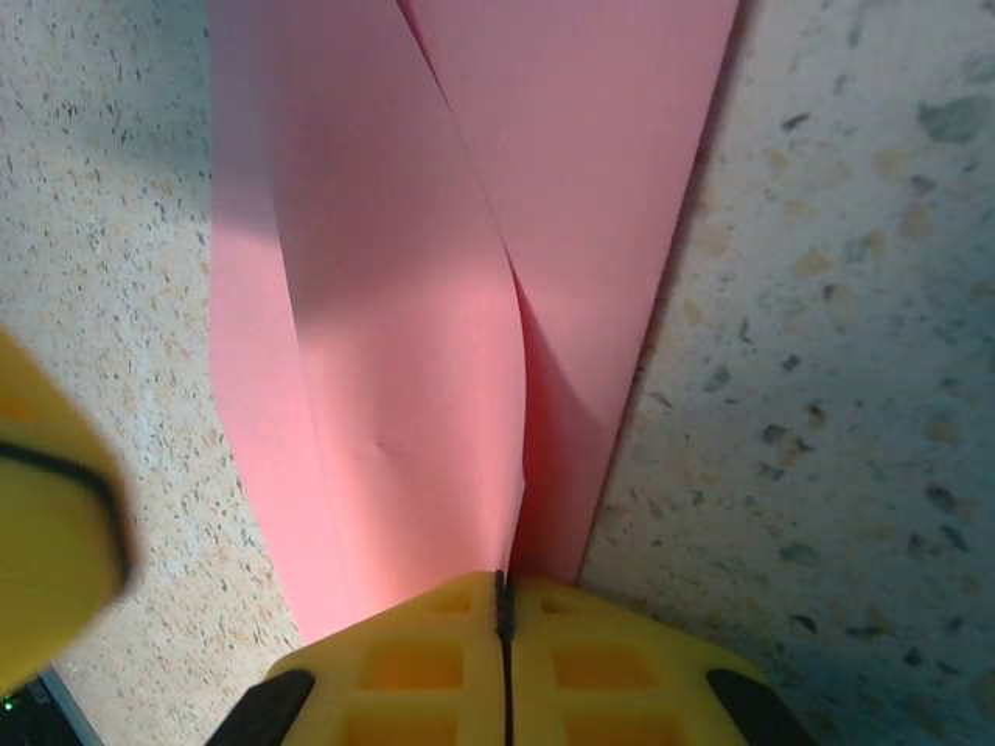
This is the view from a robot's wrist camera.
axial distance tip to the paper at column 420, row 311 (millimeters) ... 18
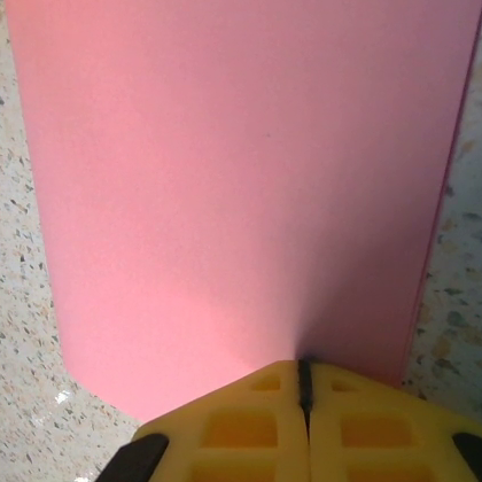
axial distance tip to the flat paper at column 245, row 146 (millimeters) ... 9
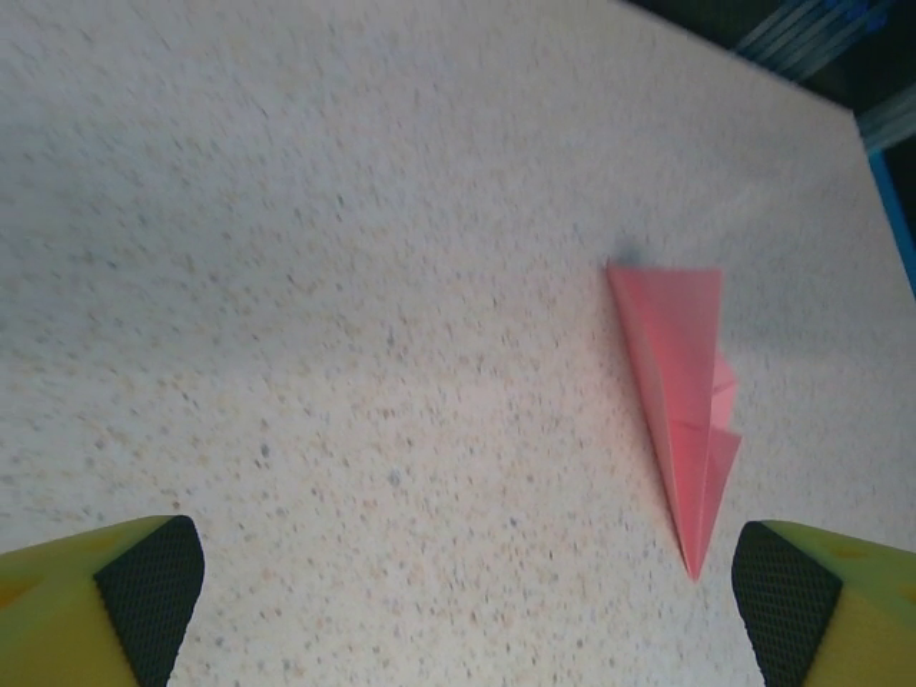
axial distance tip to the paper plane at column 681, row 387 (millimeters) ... 238
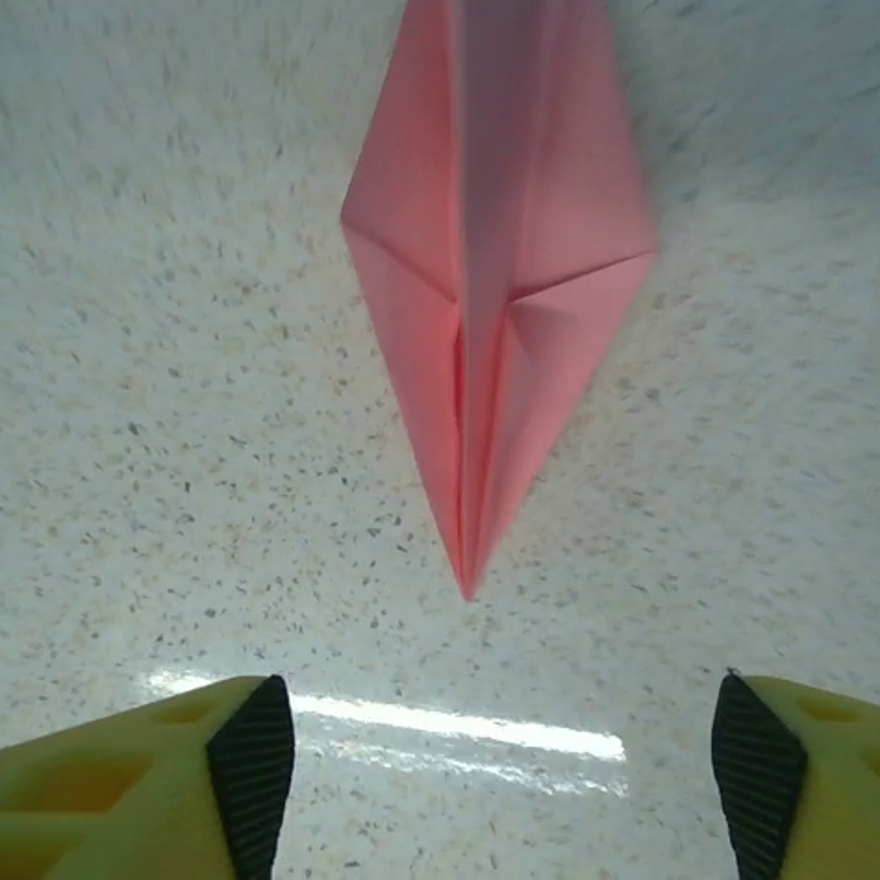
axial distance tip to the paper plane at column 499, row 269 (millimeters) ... 172
